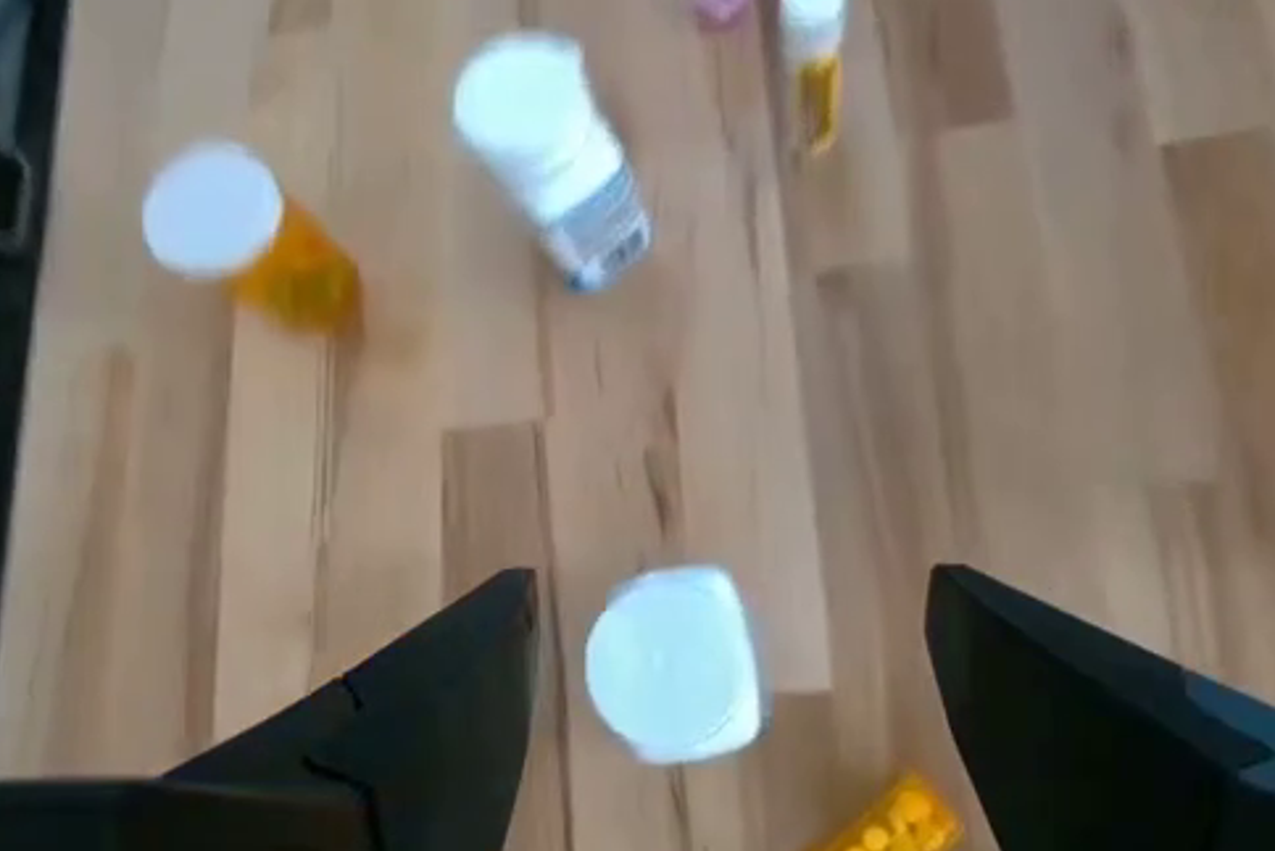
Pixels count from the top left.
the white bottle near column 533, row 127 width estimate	3.8 cm
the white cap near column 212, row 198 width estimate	4.6 cm
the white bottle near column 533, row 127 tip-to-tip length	9.3 cm
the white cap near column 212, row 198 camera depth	27.4 cm
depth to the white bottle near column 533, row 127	23.8 cm
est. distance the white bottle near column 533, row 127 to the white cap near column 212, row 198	11.6 cm
